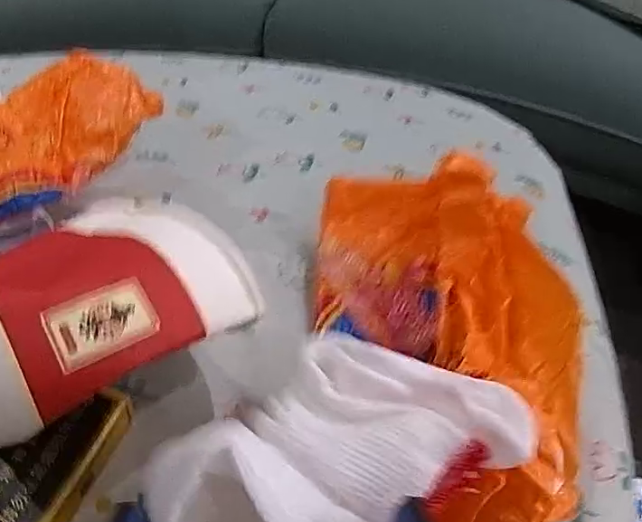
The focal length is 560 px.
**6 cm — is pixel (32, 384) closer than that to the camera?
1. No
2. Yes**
1. No

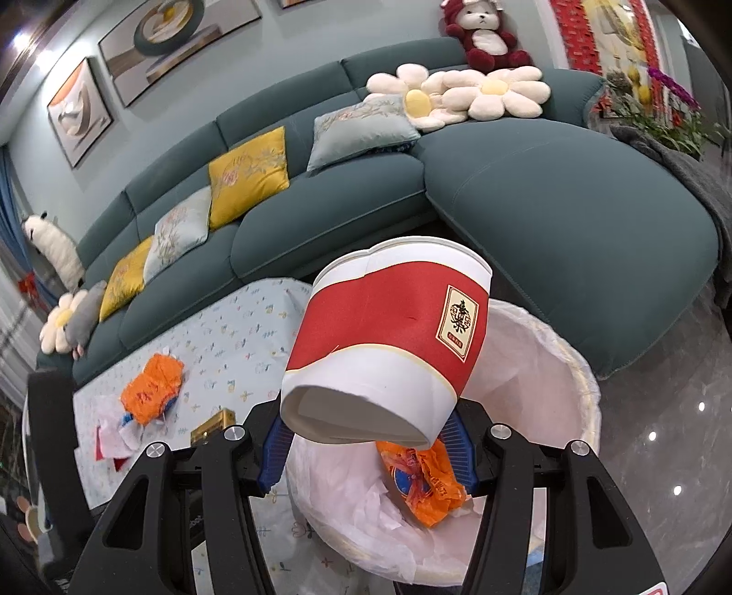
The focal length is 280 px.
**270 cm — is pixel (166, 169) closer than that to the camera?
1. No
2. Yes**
2. Yes

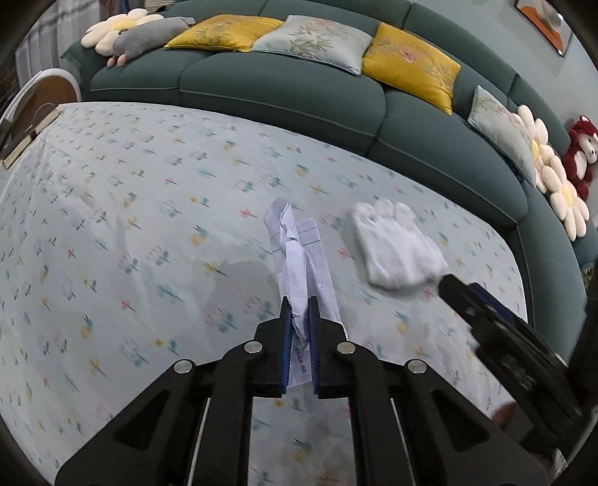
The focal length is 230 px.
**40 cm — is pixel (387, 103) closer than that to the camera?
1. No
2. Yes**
1. No

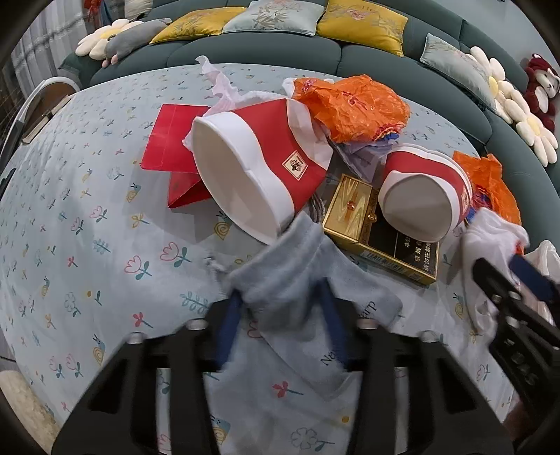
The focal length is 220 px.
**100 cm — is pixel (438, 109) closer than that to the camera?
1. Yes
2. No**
1. Yes

